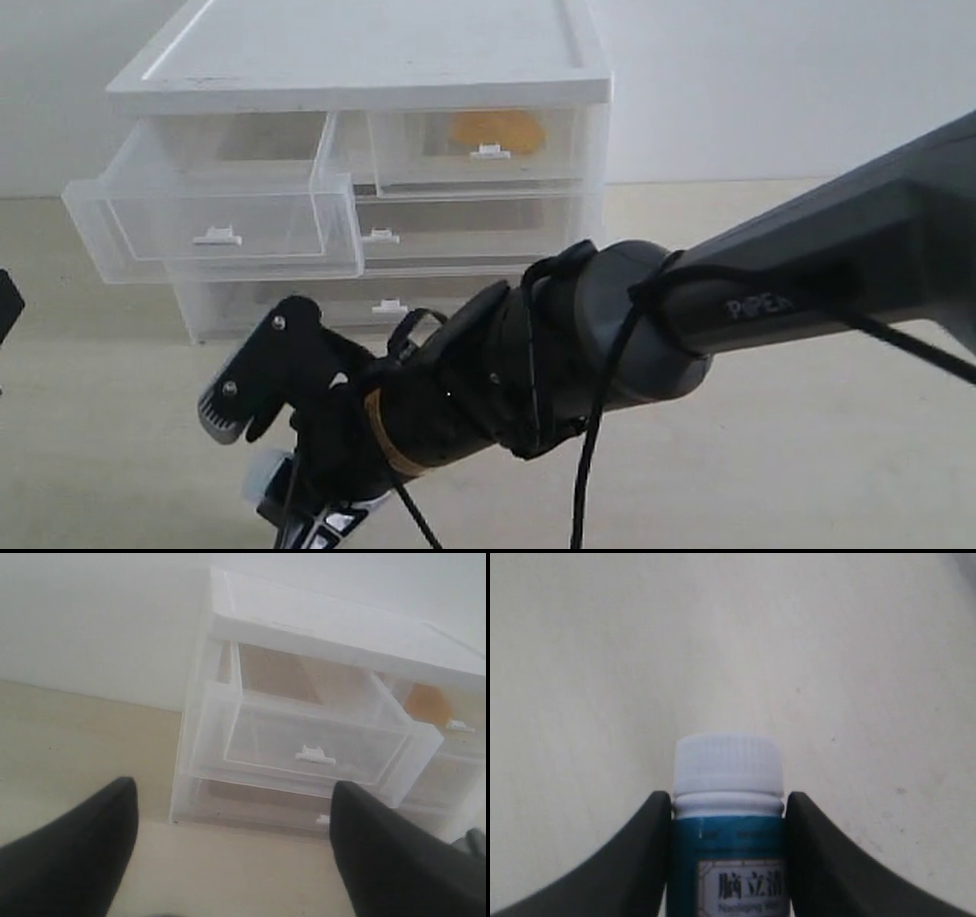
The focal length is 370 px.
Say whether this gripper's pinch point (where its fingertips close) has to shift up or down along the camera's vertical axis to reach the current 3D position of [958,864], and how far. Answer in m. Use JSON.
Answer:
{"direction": "down", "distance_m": 0.032}

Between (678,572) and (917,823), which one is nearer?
(917,823)

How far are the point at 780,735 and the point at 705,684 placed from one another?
0.04 meters

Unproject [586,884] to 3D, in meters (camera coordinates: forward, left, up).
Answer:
(0.069, 0.026, -0.030)

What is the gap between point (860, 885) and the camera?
0.07 metres

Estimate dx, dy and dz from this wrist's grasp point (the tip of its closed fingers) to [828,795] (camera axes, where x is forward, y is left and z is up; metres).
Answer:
(0.049, -0.045, -0.003)

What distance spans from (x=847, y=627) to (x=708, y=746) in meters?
0.13

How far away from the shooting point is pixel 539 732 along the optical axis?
16.8 cm

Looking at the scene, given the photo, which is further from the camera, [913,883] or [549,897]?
[913,883]

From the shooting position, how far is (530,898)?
65 millimetres

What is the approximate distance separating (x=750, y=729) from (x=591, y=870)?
0.11 metres

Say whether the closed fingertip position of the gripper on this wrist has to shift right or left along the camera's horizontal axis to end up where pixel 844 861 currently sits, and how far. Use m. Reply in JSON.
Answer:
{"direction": "right", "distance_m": 0.024}

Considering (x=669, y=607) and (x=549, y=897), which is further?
(x=669, y=607)

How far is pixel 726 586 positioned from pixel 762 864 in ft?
0.52

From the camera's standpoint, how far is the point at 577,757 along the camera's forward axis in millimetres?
166

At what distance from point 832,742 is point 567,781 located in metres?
0.12

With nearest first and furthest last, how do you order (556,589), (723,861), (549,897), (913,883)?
1. (549,897)
2. (723,861)
3. (913,883)
4. (556,589)

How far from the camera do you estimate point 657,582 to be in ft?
0.67

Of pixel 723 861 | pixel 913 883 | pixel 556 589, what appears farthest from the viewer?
pixel 556 589

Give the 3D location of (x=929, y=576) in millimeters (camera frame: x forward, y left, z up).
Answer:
(221, -116, 83)

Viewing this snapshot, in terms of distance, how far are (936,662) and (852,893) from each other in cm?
17.1

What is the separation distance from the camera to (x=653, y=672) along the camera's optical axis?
18.4 cm

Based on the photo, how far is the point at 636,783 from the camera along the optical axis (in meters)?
0.16

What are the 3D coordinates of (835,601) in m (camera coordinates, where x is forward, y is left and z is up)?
(0.209, -0.058, 0.065)

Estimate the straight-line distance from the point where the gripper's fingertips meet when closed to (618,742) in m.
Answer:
0.07

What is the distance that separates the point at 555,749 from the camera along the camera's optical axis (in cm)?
16.6

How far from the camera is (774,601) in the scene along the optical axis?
0.20 metres
